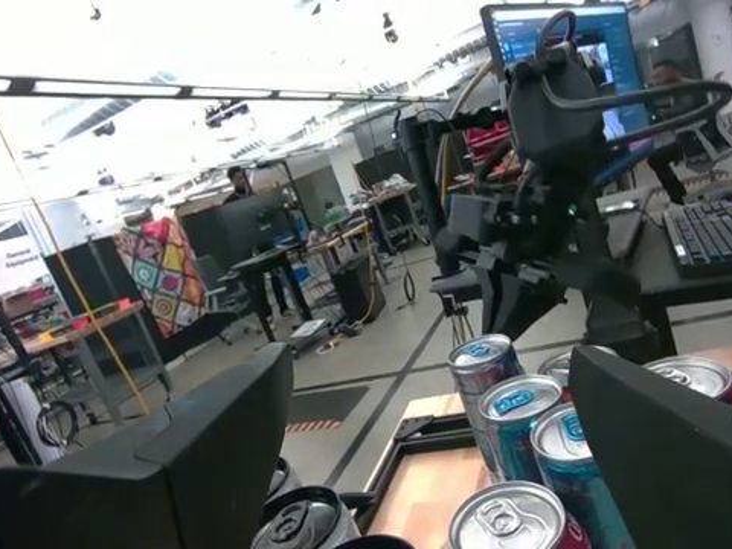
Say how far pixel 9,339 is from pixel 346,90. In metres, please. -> ~3.57 metres
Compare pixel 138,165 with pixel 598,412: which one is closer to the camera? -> pixel 598,412
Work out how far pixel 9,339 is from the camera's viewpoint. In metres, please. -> ~2.88 metres
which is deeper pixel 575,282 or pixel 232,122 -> pixel 232,122
